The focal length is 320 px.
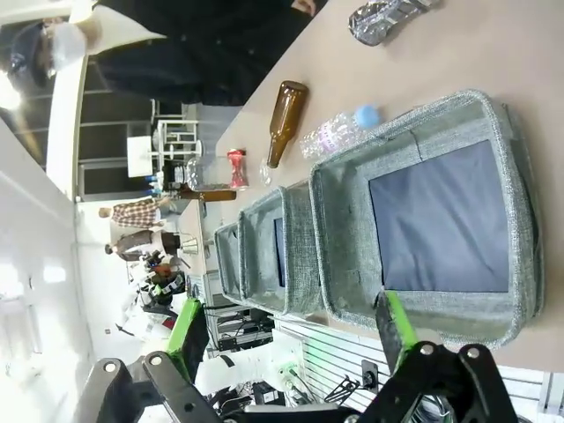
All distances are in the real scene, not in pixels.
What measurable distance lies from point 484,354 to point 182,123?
4.994 metres

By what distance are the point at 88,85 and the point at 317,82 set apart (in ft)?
18.085

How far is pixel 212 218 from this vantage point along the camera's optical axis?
258.2cm

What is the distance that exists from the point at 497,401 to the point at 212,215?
8.612 feet

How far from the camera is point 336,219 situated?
0.466 m

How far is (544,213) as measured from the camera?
0.230 metres

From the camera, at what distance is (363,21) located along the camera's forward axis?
35.6 centimetres

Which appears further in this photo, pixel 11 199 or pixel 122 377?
pixel 11 199

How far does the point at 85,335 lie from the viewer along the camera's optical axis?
4.133m

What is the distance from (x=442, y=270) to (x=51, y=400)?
3.663 m

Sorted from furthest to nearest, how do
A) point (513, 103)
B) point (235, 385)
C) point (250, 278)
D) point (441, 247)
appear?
point (235, 385) > point (250, 278) > point (441, 247) > point (513, 103)

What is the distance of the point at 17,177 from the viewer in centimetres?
262.6

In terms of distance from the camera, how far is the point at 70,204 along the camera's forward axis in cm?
467.6

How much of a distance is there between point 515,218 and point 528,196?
0.052 meters

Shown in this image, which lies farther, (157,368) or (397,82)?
(397,82)

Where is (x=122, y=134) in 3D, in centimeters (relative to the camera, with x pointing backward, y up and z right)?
(-492.6, 143.6, -278.2)

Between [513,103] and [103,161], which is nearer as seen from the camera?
[513,103]

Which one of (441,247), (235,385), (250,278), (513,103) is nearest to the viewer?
(513,103)

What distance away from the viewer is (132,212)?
4972 millimetres

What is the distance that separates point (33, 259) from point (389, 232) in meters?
3.875

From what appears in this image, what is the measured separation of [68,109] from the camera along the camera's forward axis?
13.736ft

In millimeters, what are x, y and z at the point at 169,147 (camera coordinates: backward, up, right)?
(-4517, 1047, -1699)

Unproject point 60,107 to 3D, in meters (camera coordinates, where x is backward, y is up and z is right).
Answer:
(-4.052, 1.779, -3.588)
